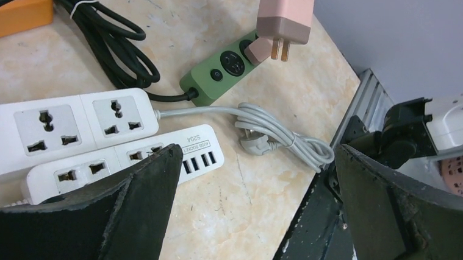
In the camera's view, shifting the gripper which way, right or left, would widen the sideways gap to the white power strip at (60,176)?
(A) left (B) right
Answer: (B)
Project the centers of the round power button at (216,75) and the white power strip at (60,176) onto the image's horizontal axis. Which end of the resulting interval, right or left, comes from the white power strip at (60,176)?
(A) right (B) left
Answer: (B)
Which side of the frame, right or left, holds the orange power strip at (25,14)?
(A) left (B) right
Answer: (A)
Relative to the orange power strip at (25,14), is steering to the right a move away from or toward it?
(A) toward (B) away from
Answer: (B)
If a sensor reports each object's distance from the lens in meters, which reading would be higher, the orange power strip at (25,14) or the round power button at (216,75)?
(A) the orange power strip (B) the round power button
Answer: (B)
